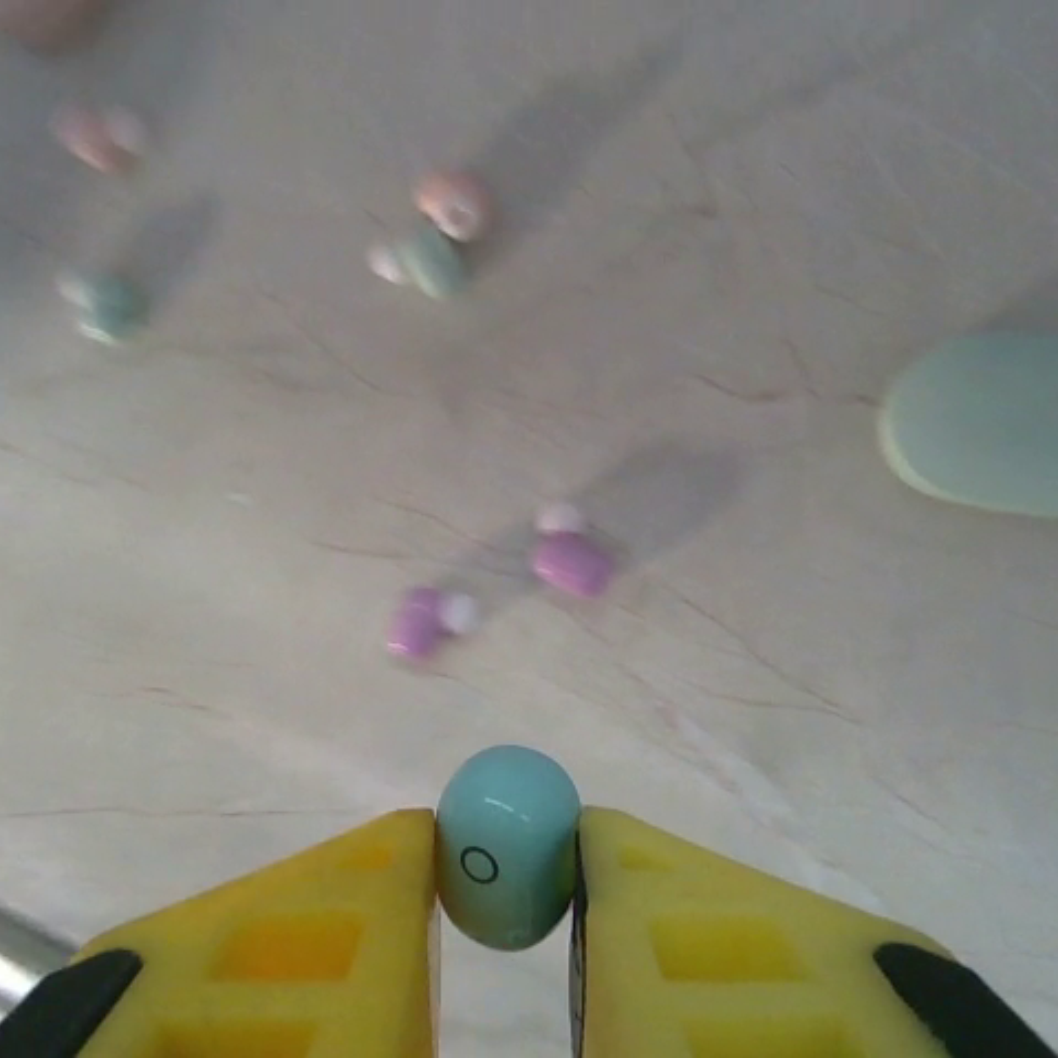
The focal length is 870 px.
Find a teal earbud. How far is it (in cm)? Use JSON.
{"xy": [508, 843], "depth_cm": 8.3}
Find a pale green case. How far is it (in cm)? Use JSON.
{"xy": [1026, 424], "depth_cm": 19.5}
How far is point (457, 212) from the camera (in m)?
0.239
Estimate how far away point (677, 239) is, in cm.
23.9
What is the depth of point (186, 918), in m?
0.068
